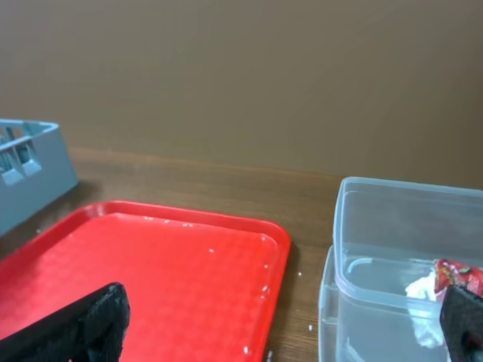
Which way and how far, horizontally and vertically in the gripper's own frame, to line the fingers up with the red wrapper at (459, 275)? Right by 18.1 cm; down by 16.1 cm.
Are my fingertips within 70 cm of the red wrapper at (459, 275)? Yes.
